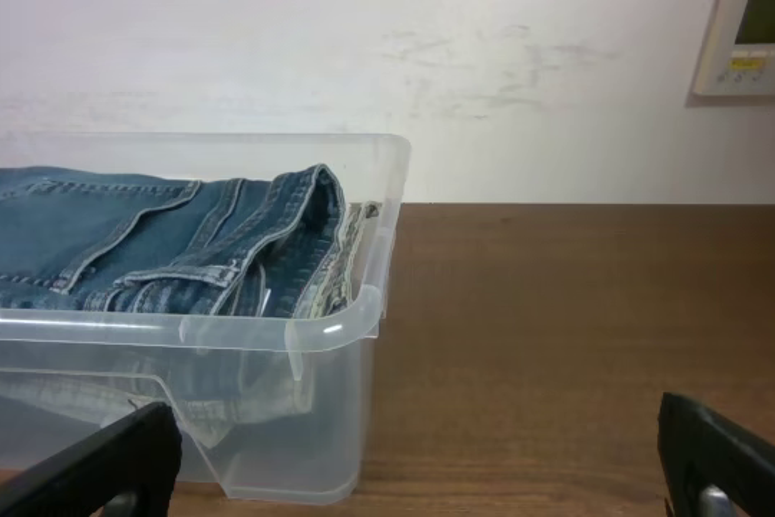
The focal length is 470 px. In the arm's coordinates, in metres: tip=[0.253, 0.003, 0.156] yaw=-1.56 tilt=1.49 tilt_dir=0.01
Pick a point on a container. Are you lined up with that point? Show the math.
Container: at (276, 418)
Spot straight below the gripper: below the image
Offset right in the image ≈ -0.061 m
Offset up in the image ≈ 0.095 m
Image right, in the arm's axes = (cos(yaw), sin(yaw)) = (cos(-1.56), sin(-1.56)) = (0.011, -1.000)
Image up, in the arm's axes = (-sin(yaw), cos(yaw)) = (1.000, 0.011)
Move = offset right * image right + offset up * image up = -0.061 * (0.011, -1.000) + 0.095 * (1.000, 0.011) = (0.094, 0.062) m
Goal = tip + move = (0.253, 0.003) + (0.094, 0.062) = (0.347, 0.065) m
Distance to move = sqrt(0.094^2 + 0.062^2) = 0.113 m
Lined up (within 0.02 m)? 0.113 >= 0.02, so no
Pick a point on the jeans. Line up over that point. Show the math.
Jeans: at (132, 237)
Spot straight below the gripper: below the image
Offset right in the image ≈ -0.170 m
Offset up in the image ≈ 0.197 m
Image right, in the arm's axes = (cos(yaw), sin(yaw)) = (cos(-1.56), sin(-1.56)) = (0.011, -1.000)
Image up, in the arm's axes = (-sin(yaw), cos(yaw)) = (1.000, 0.011)
Move = offset right * image right + offset up * image up = -0.170 * (0.011, -1.000) + 0.197 * (1.000, 0.011) = (0.195, 0.172) m
Goal = tip + move = (0.253, 0.003) + (0.195, 0.172) = (0.448, 0.175) m
Distance to move = sqrt(0.195^2 + 0.172^2) = 0.260 m
Lined up already (within 0.02 m)? 0.260 >= 0.02, so no
